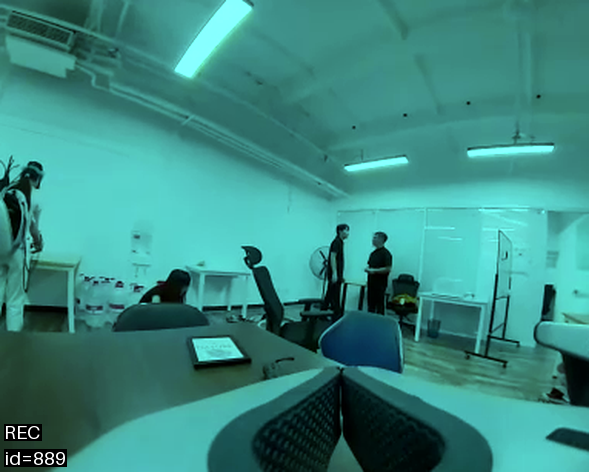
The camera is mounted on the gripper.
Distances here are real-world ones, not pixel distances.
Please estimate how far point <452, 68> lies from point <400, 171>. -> 2.45 m
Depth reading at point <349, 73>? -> 2.60 m
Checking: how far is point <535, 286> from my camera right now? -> 2.34 m
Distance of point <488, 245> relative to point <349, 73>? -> 3.38 m
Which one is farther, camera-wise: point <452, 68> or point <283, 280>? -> point <283, 280>
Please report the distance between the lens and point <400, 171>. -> 4.47 m
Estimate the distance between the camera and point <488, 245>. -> 3.03 m
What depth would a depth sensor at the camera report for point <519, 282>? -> 2.55 m
